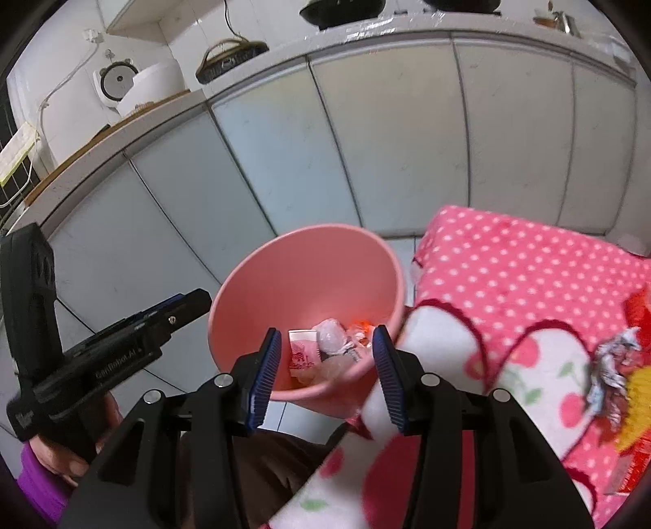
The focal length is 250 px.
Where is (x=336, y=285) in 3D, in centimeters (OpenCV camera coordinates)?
(1.5, 2.5, 37.4)

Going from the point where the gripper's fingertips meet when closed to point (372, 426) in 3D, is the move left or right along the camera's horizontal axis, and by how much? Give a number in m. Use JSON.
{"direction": "right", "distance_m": 0.031}

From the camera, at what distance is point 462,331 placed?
178 mm

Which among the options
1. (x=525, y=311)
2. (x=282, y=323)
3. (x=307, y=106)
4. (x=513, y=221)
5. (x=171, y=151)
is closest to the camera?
(x=525, y=311)

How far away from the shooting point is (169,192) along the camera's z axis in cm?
56.6

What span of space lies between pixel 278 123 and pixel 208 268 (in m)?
0.503

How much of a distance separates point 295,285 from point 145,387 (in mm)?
501

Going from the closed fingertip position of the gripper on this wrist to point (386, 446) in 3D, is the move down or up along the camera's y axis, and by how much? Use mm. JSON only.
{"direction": "down", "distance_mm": 84}

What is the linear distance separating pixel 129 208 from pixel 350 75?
2.162ft

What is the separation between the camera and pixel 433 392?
0.068 meters

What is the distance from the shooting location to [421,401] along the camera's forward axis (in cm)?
6.9

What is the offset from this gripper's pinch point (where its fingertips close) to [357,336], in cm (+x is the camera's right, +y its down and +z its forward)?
(5.5, 8.6, 30.9)

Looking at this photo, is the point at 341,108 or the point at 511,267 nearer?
the point at 511,267

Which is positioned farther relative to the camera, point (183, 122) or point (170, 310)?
point (183, 122)

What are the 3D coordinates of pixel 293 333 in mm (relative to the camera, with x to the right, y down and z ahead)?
(-54, 107, 402)

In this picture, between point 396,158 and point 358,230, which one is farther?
point 396,158

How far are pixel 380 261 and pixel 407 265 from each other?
1.984 feet

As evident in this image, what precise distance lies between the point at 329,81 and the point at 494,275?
645 millimetres

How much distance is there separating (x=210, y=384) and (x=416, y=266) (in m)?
0.340

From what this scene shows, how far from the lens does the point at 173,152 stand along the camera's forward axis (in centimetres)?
56.1

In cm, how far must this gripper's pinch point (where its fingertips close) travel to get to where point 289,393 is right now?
8.6

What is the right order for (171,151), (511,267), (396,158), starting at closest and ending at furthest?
(511,267) < (171,151) < (396,158)

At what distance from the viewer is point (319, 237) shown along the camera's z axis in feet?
1.088

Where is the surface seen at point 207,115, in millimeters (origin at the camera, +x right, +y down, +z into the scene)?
(-398, -512, 658)

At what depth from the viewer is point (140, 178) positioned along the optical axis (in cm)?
47.3

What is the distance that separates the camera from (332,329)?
0.412 meters

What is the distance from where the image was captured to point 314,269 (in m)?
0.362
